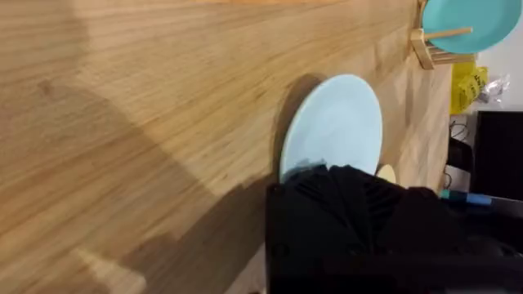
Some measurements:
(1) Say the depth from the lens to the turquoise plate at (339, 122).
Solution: It's about 186mm away.
